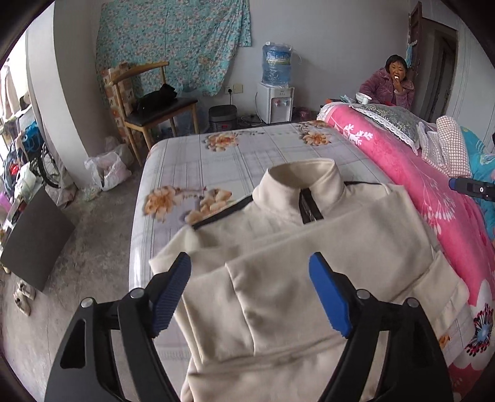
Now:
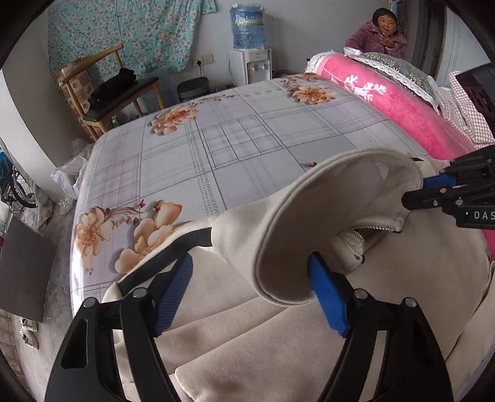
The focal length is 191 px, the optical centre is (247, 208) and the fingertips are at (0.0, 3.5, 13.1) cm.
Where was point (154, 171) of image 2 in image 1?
[211, 172]
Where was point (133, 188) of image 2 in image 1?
[197, 179]
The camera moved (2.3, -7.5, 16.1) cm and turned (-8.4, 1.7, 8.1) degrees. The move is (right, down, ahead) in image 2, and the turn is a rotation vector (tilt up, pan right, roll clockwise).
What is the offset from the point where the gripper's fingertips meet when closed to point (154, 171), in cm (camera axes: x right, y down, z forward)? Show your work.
In image 1: (211, 172)
Lens distortion: too large to triangulate
Estimated depth ≈ 23.4 cm
Right of the camera ≈ -12.7 cm
Down from the camera ≈ -5.0 cm
Offset = (right, down, depth) − fingertips = (-12.7, -5.0, 23.4) − (0.0, 3.5, 13.1) = (-12.7, -8.5, 10.3) cm
Between the fingers? no
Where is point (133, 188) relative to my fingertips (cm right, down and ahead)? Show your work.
In image 1: (197, 179)
Lens distortion: too large to triangulate
Estimated depth ≈ 22.1 cm
Right of the camera ≈ -15.3 cm
Down from the camera ≈ -2.6 cm
Offset = (right, down, depth) − fingertips = (-15.3, -2.6, 22.1) − (0.0, 3.5, 13.1) = (-15.3, -6.1, 9.0) cm
Between the fingers? no
